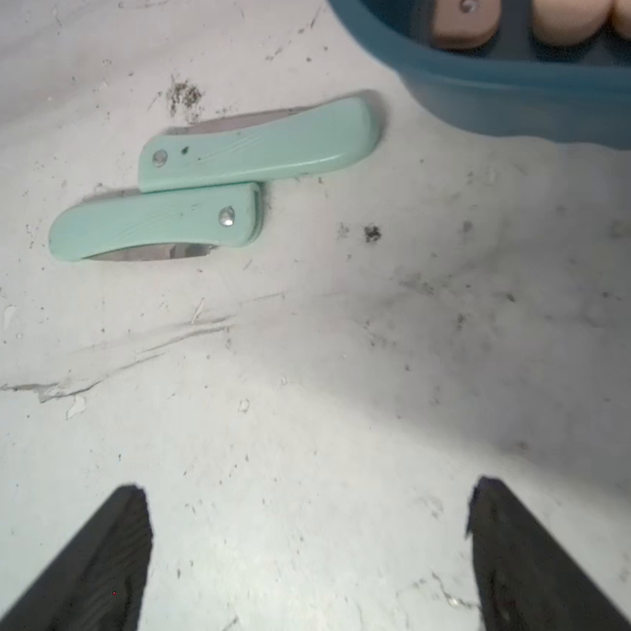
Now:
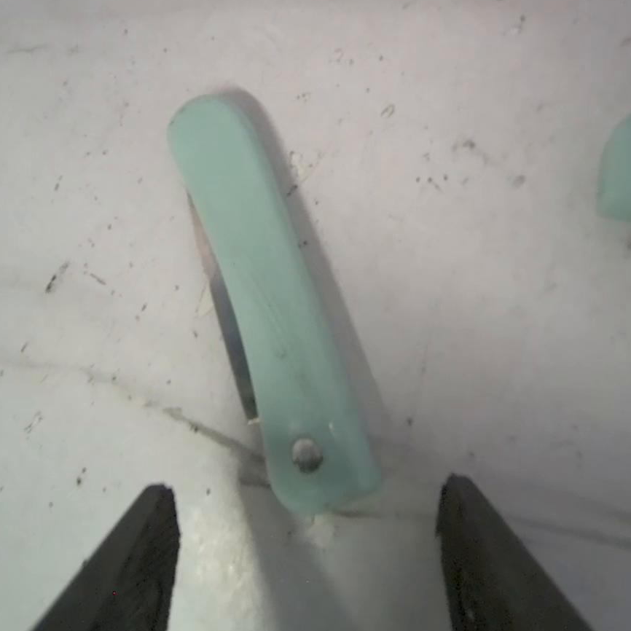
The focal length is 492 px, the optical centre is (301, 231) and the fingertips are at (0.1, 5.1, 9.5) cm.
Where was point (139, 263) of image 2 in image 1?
out of view
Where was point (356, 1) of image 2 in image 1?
[39, 133]
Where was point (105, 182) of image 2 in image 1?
out of view
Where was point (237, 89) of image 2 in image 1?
out of view
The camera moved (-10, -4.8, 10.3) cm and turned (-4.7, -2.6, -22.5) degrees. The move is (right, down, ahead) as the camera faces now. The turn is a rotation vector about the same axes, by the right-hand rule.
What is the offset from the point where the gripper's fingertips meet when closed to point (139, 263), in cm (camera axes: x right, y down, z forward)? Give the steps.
Same point in image 1: out of view, so can't triangulate
Depth: about 13.3 cm
Right of the camera = (x - centre x) * depth / focal length = (139 - 301) * 13.3 / 492 = -4.4 cm
Down from the camera = (y - centre y) * depth / focal length = (263 - 231) * 13.3 / 492 = 0.9 cm
From the fingertips = (right, down, depth) - fingertips = (-4.4, 0.9, 13.3) - (0.1, 5.1, 9.5) = (-4.5, -4.2, 3.8) cm
Between the fingers? no
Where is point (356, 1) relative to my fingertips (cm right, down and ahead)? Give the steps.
Same point in image 1: (39, 133)
Lens distortion: small
Without the rotation = (39, 133) rotated by (4.7, 2.6, 22.5) degrees = (125, 4)
Parallax in x = 125 - 356 = -231 px
Pixels from centre = 125 - 301 = -176 px
Depth = (focal length * move right - pixels from centre * move ahead) / parallax = (492 * (-10) - (-176) * 10.3) / (-231) = (-4920 - (-1812.8)) / (-231) = -3107.2 / (-231) = 13.5 cm
Right of the camera: about 1.5 cm
Down from the camera: about -5.9 cm
From the fingertips = (right, down, depth) - fingertips = (1.5, -5.9, 13.5) - (0.1, 5.1, 9.5) = (1.4, -11.0, 4.0) cm
Between the fingers? no
